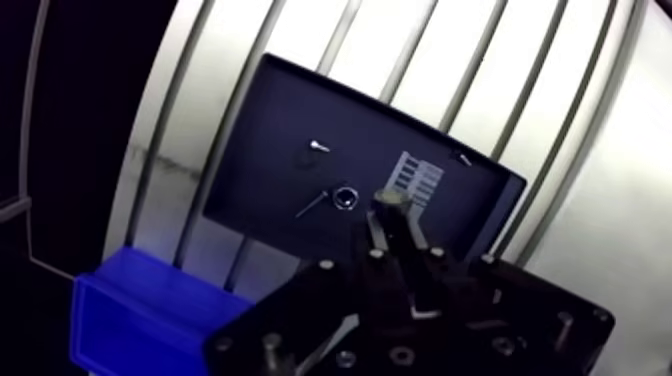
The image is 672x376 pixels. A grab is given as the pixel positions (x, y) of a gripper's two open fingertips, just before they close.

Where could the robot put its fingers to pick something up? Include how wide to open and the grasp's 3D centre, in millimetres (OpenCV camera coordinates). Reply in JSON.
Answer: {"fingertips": [[336, 225], [361, 167]], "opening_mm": 49, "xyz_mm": [20, 4, 286]}

